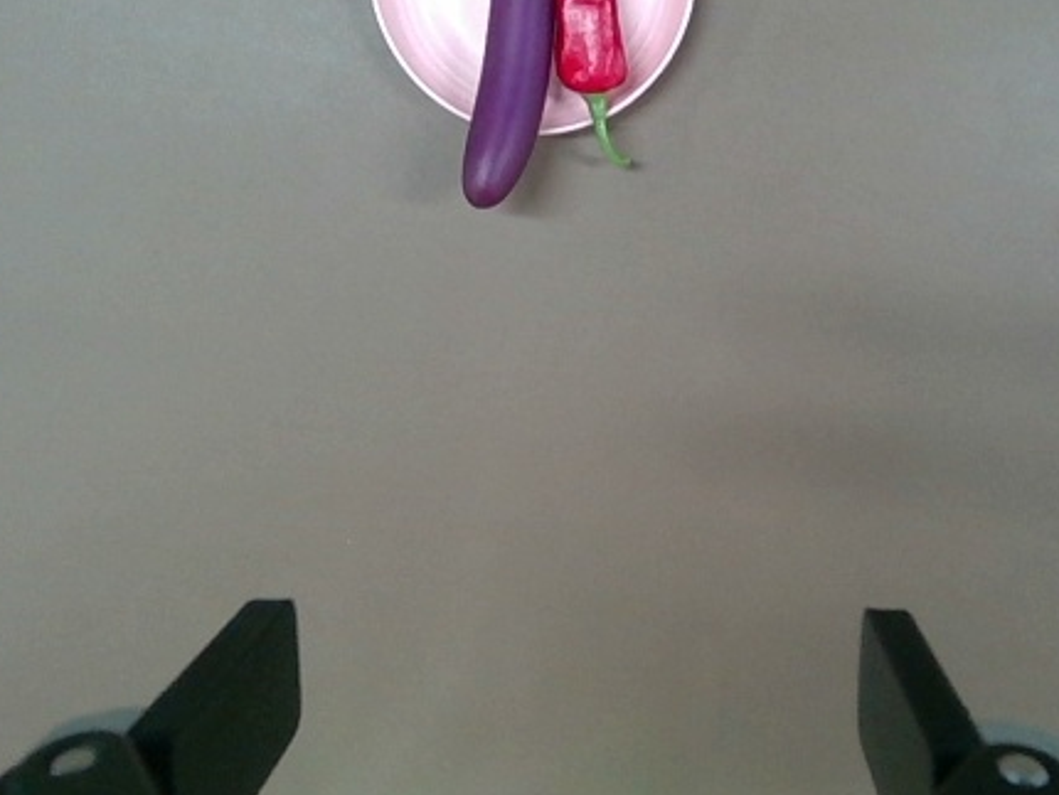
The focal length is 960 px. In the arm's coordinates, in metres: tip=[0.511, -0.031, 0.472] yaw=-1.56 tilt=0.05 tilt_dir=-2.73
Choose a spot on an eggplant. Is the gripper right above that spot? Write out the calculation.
Eggplant: at (515, 25)
Spot straight below the gripper: (611, 302)
Error right in the image ≈ -0.050 m
Error up in the image ≈ 0.170 m
Image right, in the arm's axes = (cos(yaw), sin(yaw)) = (cos(-1.56), sin(-1.56)) = (0.011, -1.000)
Image up, in the arm's axes = (-sin(yaw), cos(yaw)) = (1.000, 0.011)
Move = error right · image right + error up · image up = -0.050 · (0.011, -1.000) + 0.170 · (1.000, 0.011) = (0.169, 0.052) m
New position = tip + move = (0.511, -0.031) + (0.169, 0.052) = (0.680, 0.021) m
Length of the move = √(0.169² + 0.052²) = 0.177 m
Lined up (within 0.02 m)? 0.177 ≥ 0.02, so no
